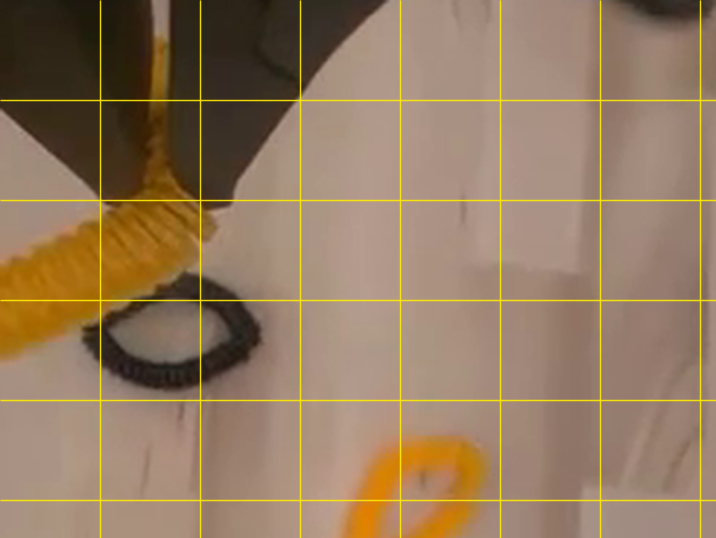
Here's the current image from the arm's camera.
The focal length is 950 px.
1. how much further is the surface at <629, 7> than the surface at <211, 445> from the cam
about 55mm
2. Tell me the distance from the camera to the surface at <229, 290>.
about 340mm
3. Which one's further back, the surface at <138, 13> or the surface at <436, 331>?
the surface at <436, 331>
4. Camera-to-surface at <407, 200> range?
about 359mm
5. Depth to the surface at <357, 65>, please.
about 363mm
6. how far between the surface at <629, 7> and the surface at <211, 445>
about 234mm
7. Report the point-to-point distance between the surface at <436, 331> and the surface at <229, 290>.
about 78mm
